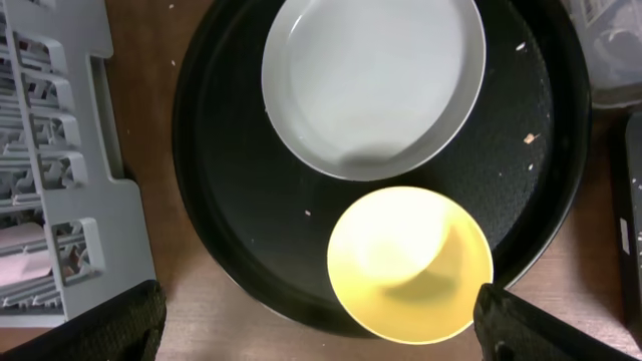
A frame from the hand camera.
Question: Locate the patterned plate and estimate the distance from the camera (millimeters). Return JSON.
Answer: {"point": null, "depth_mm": null}

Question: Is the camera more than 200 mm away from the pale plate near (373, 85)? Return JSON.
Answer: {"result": true}

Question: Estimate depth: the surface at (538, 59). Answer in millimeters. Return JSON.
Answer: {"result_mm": 241}

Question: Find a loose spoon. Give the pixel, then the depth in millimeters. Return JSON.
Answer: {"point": null, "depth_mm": null}

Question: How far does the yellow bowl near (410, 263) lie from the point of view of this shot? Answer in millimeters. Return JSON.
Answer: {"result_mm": 271}

